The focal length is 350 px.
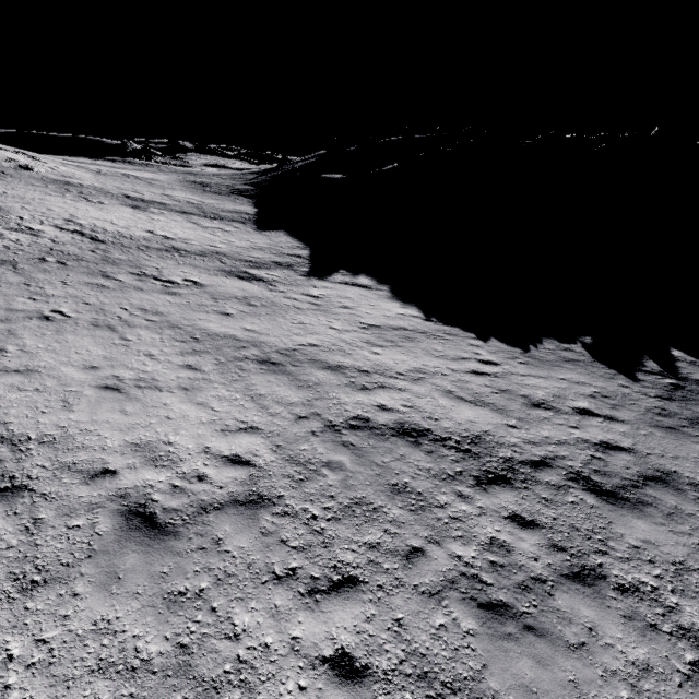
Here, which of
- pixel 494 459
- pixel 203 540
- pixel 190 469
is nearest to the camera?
pixel 203 540

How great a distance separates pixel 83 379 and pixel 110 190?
37119mm

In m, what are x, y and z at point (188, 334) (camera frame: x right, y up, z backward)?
(-5.56, 0.51, -12.07)

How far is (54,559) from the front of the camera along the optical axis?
16.8 ft

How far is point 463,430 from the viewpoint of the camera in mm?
9125

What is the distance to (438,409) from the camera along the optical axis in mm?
9906

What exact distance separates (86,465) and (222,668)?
4.47m

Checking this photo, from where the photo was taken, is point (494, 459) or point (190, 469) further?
point (494, 459)

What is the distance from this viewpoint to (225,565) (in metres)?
5.45

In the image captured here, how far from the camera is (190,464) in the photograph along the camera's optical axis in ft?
23.2

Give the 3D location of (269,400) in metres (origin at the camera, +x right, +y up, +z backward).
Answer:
(-2.17, -1.37, -9.45)

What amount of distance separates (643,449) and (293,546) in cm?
906

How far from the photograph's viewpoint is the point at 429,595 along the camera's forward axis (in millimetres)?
5434

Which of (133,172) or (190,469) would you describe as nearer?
(190,469)

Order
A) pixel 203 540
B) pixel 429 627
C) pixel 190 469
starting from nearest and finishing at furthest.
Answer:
pixel 429 627 → pixel 203 540 → pixel 190 469

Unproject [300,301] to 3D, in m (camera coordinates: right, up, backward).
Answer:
(-2.31, 2.26, -16.64)

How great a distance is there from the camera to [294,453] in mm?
7824

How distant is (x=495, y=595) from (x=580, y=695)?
1.34 meters

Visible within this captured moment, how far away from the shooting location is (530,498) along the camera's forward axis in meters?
7.31

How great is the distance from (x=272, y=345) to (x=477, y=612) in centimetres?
923

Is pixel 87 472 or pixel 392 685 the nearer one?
pixel 392 685

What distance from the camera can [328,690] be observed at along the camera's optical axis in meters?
4.29

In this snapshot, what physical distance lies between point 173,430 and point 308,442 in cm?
305
